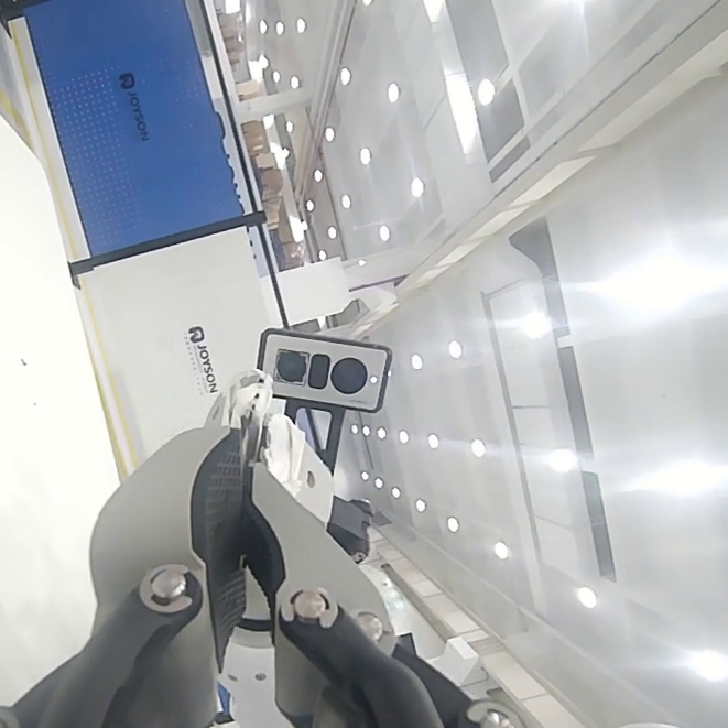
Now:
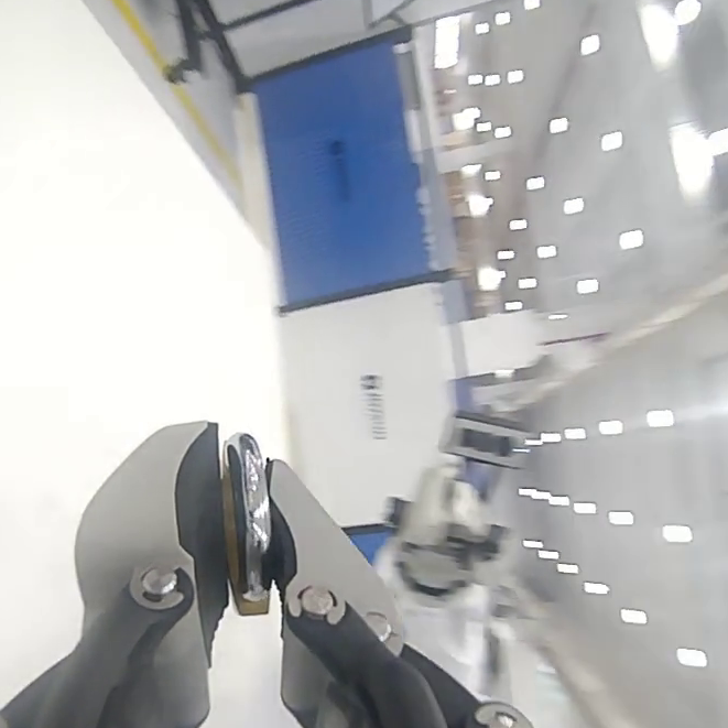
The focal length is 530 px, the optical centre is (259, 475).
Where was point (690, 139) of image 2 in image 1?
[461, 89]
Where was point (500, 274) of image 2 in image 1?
[305, 225]
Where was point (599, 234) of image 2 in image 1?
[388, 182]
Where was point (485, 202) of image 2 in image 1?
[283, 153]
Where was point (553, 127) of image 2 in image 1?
[341, 78]
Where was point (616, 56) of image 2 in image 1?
[390, 7]
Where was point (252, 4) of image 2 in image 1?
out of view
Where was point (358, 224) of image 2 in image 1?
[159, 167]
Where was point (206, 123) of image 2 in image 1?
out of view
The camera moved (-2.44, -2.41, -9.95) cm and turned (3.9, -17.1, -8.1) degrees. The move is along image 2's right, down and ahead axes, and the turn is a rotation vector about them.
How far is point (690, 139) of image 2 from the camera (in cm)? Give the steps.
In image 1: (461, 89)
Lens distortion: too large to triangulate
Depth: about 391.9 cm
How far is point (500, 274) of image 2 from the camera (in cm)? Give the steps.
In image 1: (305, 225)
Lens distortion: small
Without the rotation = (305, 225) rotated by (-3.9, 17.1, 8.1) degrees = (505, 270)
Parallax in x = 505 - 500 = 5 px, too small to triangulate
Depth: about 518.5 cm
